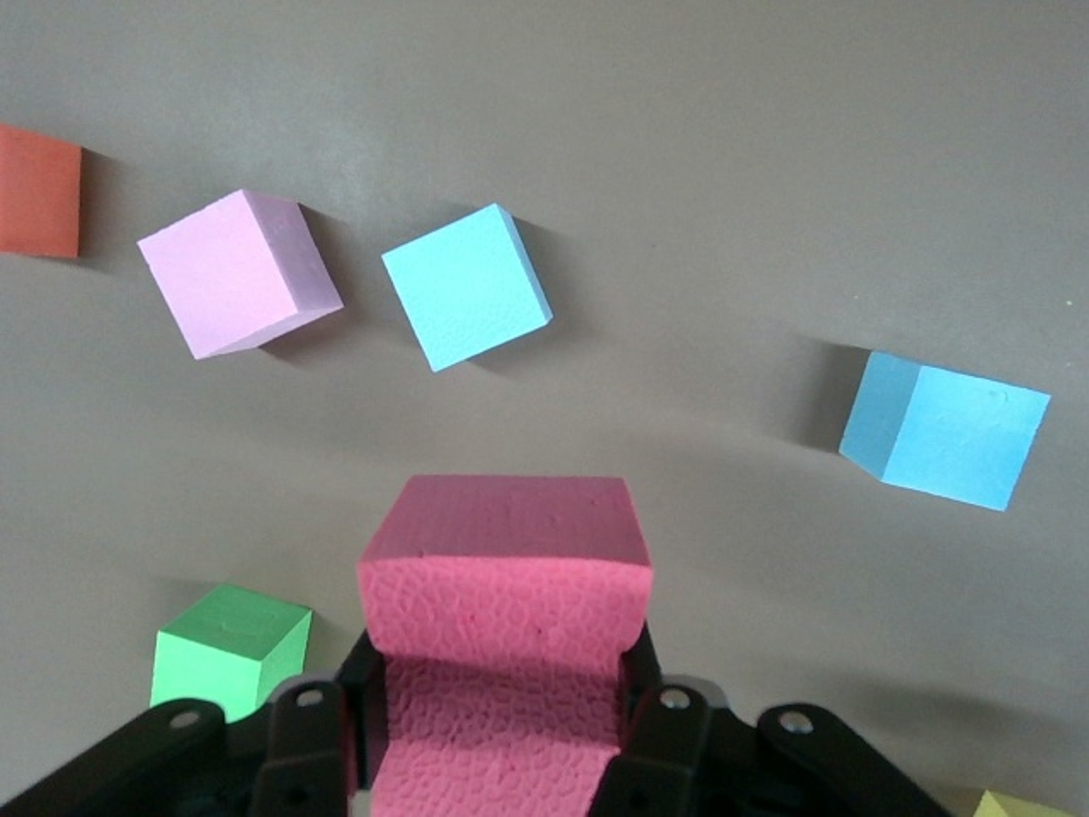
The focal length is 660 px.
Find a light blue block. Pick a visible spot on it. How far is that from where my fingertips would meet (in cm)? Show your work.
Where the fingertips would meet: at (508, 665), depth ≈ 16.4 cm
Light blue block: at (467, 285), depth ≈ 30.7 cm
Forward = object depth - fingertip depth = 30.7 - 16.4 = 14.3 cm
Right of the fingertips ≈ -2.8 cm
Down from the fingertips ≈ -12.3 cm
Total distance = √(forward² + right² + down²) = √(14.3² + (-2.8)² + (-12.3)²) = 19.1 cm
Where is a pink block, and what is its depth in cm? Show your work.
Pixel: (240, 273)
Edges: (170, 308), (310, 238)
Apparent size = √((310 - 170)² + (308 - 238)²) = 157 px
Physical size ≈ 7.9 cm
Distance = focal length × physical size / apparent size = 660 × 7.9 / 157 = 33.2 cm
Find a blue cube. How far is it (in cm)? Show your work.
Pixel: (931, 429)
Edges: (927, 491), (957, 372)
Apparent size = √((957 - 927)² + (491 - 372)²) = 123 px
Physical size ≈ 5.8 cm
Distance = focal length × physical size / apparent size = 660 × 5.8 / 123 = 31.1 cm
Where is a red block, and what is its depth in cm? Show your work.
Pixel: (39, 165)
Edges: (40, 135), (40, 254)
Apparent size = 254 - 135 = 119 px
Physical size ≈ 6.1 cm
Distance = focal length × physical size / apparent size = 660 × 6.1 / 119 = 33.8 cm
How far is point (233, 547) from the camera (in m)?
0.410
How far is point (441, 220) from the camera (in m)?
0.362
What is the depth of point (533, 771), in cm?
13.7
